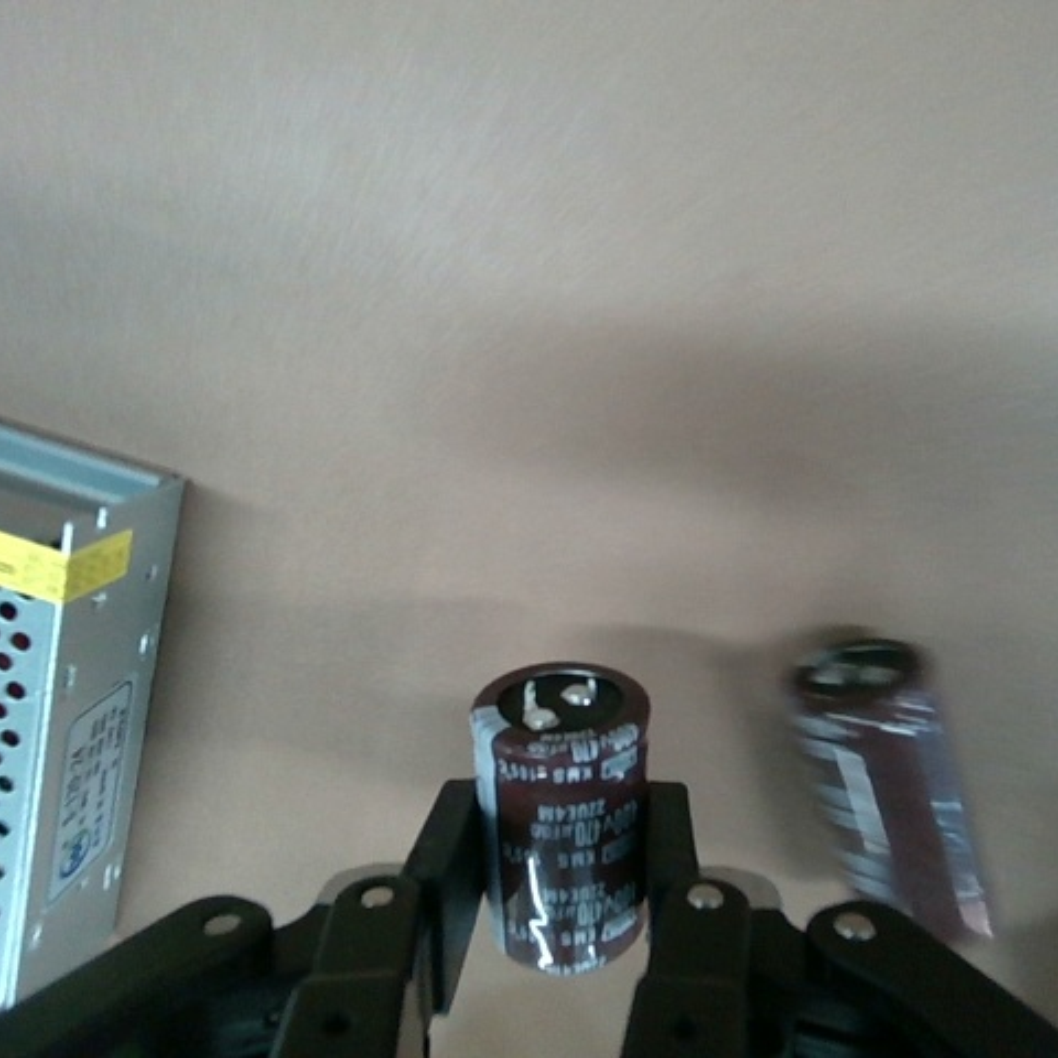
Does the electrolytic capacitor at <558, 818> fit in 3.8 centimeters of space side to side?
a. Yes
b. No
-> a
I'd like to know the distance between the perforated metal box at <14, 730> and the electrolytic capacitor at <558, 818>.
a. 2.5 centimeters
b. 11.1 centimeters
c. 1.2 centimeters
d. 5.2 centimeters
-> b
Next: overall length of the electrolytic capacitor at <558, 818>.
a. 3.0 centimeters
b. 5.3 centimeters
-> b
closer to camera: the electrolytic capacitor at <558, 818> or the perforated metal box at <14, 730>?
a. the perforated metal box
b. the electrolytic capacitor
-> b
